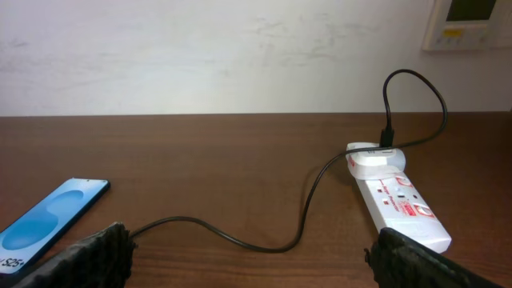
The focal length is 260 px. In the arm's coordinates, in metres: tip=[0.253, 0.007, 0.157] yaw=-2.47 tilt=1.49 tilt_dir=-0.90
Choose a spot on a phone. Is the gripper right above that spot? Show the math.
Phone: pixel (30, 235)
Going straight down, the gripper lands: below the image
Error right in the image ≈ -0.271 m
Error up in the image ≈ 0.145 m
Image right, in the arm's axes = (cos(yaw), sin(yaw)) = (cos(-2.47), sin(-2.47)) = (-0.783, -0.622)
Image up, in the arm's axes = (-sin(yaw), cos(yaw)) = (0.622, -0.783)
Move = error right × image right + error up × image up = -0.271 × (-0.783, -0.622) + 0.145 × (0.622, -0.783) = (0.302, 0.055) m
New position = tip + move = (0.253, 0.007) + (0.302, 0.055) = (0.555, 0.062) m
Distance to move = √(0.302² + 0.055²) = 0.307 m
Lined up (within 0.02 m)? 0.307 ≥ 0.02, so no
